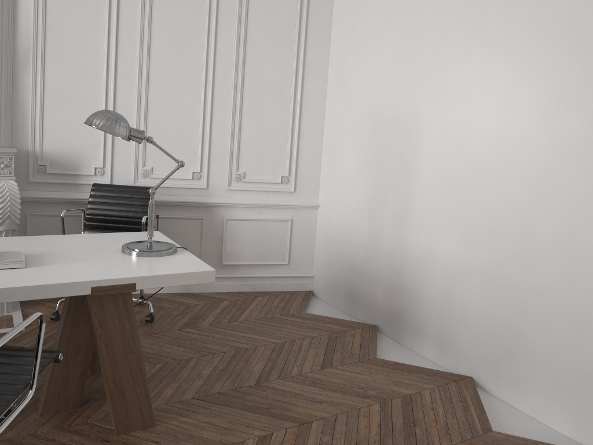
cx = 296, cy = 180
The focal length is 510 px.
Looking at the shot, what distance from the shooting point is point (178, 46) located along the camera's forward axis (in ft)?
13.5

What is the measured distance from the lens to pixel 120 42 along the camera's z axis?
157 inches

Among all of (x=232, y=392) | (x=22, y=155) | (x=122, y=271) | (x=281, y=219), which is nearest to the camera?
(x=122, y=271)

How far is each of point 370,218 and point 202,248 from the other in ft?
4.72

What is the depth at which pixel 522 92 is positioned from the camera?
9.37 feet

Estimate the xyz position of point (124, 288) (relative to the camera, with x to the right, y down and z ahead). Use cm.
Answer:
(-72, 45, 214)

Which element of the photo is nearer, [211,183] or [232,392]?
[232,392]

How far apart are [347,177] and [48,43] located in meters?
2.52

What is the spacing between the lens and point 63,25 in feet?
12.7

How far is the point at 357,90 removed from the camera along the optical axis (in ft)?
13.5

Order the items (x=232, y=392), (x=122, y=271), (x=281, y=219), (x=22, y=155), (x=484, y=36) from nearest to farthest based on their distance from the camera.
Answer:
(x=122, y=271), (x=232, y=392), (x=484, y=36), (x=22, y=155), (x=281, y=219)

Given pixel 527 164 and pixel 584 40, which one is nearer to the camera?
pixel 584 40

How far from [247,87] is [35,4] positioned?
5.53ft

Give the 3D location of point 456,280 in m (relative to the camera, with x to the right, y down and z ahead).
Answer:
(1.01, 0.63, 3.23)

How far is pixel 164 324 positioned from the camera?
3588 millimetres

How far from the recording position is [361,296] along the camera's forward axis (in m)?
4.04

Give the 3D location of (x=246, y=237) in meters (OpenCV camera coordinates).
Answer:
(-0.43, 0.49, 4.41)

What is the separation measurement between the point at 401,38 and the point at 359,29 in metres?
0.53

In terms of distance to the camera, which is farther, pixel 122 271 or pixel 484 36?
pixel 484 36

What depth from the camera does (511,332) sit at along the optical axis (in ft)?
9.49

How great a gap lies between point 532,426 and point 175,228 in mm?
2874

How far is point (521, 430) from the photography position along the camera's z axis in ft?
8.68

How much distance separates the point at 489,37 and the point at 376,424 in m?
2.25
